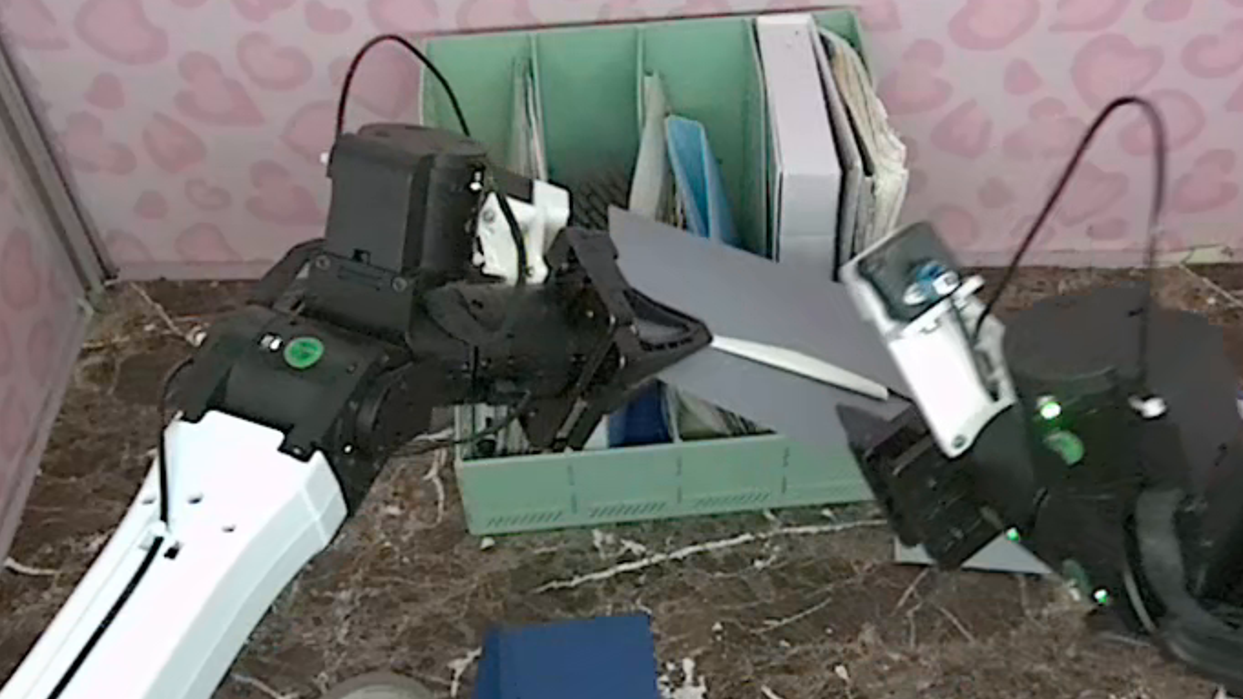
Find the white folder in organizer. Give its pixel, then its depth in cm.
(802, 132), 95.0 cm
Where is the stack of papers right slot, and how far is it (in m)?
(869, 141), 0.946 m
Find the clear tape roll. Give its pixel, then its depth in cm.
(367, 694), 93.2 cm
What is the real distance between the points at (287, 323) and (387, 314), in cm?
4.3
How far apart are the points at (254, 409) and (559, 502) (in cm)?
51.4
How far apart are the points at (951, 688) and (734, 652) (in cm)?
15.6
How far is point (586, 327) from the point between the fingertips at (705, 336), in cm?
10.3
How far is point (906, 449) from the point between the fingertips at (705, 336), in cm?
18.9
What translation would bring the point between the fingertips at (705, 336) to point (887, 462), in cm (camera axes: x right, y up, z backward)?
7.2, -5.8, 16.8
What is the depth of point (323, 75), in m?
1.117
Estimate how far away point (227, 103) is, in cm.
113.5
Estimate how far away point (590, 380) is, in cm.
67.2
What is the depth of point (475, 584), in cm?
103.1
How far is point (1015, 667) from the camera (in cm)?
97.8
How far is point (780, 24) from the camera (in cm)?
102.9
